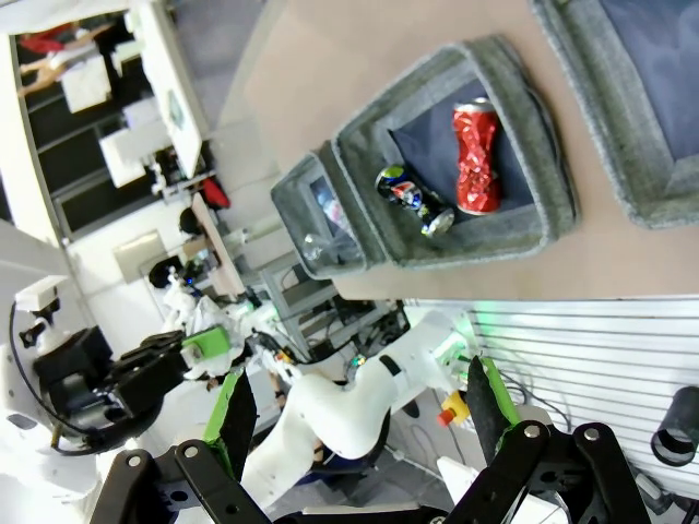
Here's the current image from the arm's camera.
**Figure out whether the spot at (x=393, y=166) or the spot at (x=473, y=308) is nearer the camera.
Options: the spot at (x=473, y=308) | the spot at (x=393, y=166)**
the spot at (x=393, y=166)

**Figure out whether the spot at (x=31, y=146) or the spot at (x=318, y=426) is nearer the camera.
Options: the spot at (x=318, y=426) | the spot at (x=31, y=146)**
the spot at (x=318, y=426)

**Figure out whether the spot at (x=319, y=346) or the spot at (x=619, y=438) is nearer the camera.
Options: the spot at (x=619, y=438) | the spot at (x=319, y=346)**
the spot at (x=619, y=438)

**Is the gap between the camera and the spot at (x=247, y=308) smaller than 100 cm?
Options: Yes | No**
No

